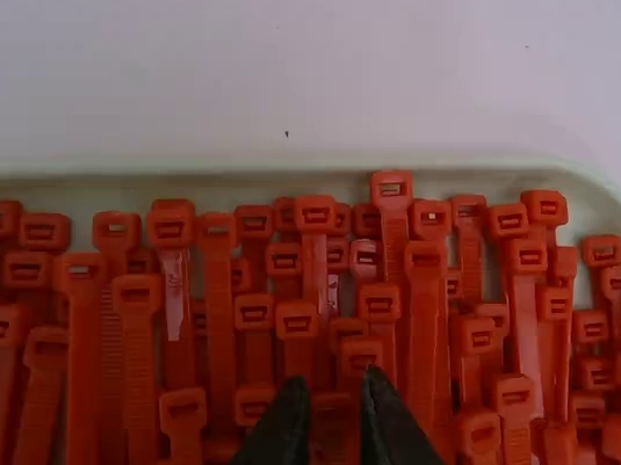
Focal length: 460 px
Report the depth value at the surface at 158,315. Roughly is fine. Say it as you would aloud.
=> One hundred one millimetres
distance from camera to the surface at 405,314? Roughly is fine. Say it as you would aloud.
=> One hundred millimetres
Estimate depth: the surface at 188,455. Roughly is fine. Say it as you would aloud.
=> Ninety-five millimetres
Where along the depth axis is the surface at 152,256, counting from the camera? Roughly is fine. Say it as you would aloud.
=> One hundred two millimetres
